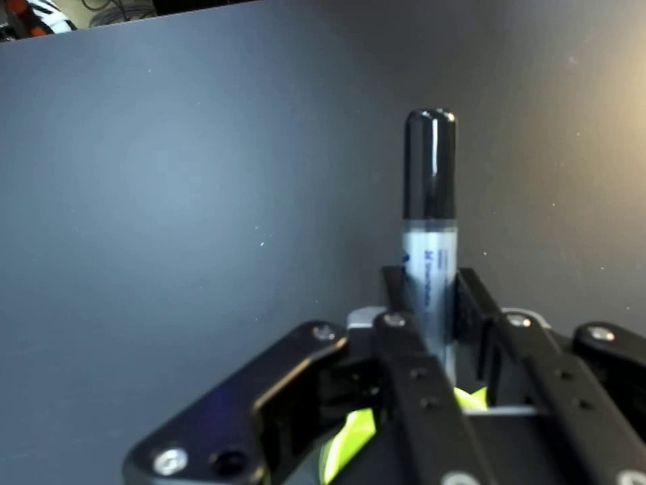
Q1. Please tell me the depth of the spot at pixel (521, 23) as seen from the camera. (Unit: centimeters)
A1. 42.8 centimeters

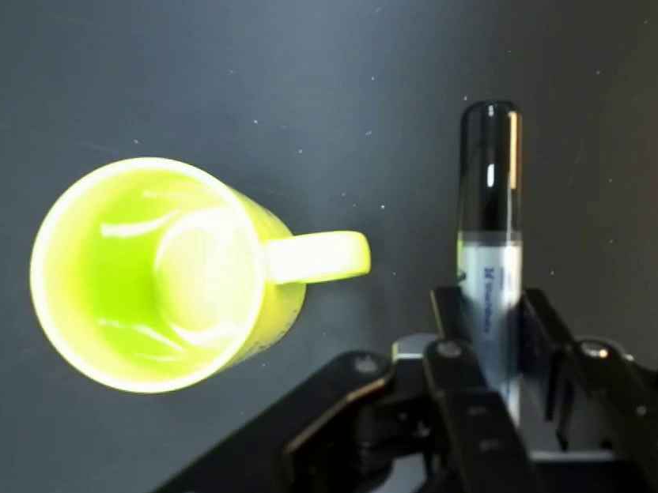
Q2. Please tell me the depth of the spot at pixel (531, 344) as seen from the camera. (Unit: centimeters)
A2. 14.3 centimeters

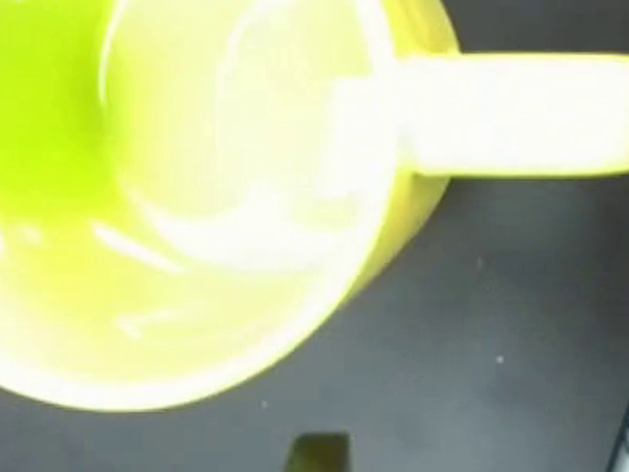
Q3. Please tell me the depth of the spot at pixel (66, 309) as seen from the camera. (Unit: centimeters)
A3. 19.8 centimeters

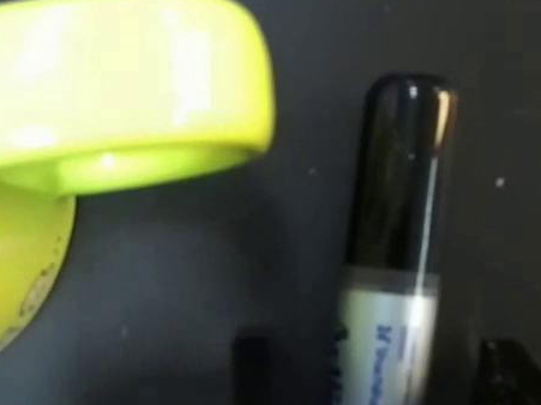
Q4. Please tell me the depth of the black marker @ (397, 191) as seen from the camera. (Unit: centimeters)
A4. 16.0 centimeters

